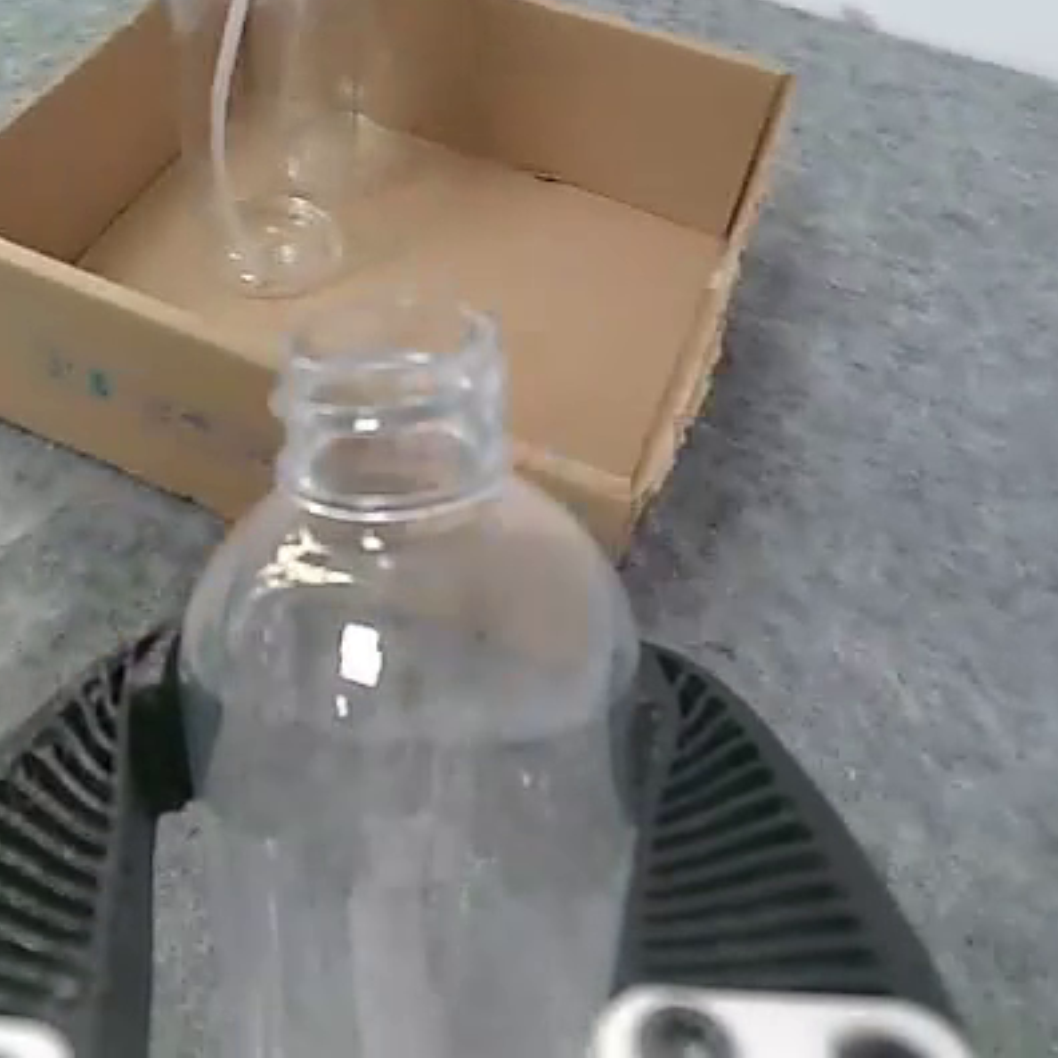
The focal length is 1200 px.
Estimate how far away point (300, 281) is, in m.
0.300
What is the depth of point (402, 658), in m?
0.108
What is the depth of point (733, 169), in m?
0.310
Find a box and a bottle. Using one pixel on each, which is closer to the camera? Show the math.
Box: pixel (567, 177), depth ≈ 33.4 cm
Bottle: pixel (407, 663), depth ≈ 10.8 cm
Comparison: 10.8 < 33.4
Closer to the camera: bottle
